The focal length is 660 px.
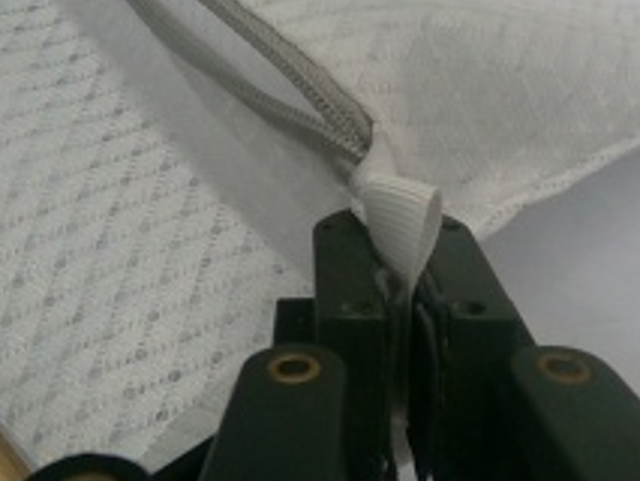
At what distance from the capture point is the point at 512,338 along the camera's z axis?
0.075 meters

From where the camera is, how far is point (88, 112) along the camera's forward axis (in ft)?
0.549

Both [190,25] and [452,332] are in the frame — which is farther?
[190,25]

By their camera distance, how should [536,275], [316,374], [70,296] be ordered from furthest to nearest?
[536,275]
[70,296]
[316,374]

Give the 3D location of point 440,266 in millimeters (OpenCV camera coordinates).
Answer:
(16, 3, 87)

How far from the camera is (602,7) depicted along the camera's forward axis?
0.195m

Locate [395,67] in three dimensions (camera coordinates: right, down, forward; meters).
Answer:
(0.019, -0.045, 0.168)

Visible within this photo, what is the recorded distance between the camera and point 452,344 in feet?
0.244

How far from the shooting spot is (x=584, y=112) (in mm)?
171

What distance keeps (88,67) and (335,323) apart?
12.8 cm

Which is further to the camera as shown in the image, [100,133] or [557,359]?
[100,133]

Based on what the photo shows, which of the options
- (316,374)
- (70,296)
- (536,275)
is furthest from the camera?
(536,275)

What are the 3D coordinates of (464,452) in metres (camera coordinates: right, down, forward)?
(0.017, 0.024, 0.076)

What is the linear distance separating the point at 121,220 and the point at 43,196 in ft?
0.073

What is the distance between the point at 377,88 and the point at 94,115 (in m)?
0.072

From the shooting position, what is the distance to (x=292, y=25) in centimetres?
16.4

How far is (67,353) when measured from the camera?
0.428 ft

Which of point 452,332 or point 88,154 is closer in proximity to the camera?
point 452,332

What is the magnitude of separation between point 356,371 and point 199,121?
105 mm

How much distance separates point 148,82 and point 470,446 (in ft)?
0.427

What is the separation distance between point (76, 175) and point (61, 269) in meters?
0.027

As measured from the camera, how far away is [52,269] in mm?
144

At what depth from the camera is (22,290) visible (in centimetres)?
14.1
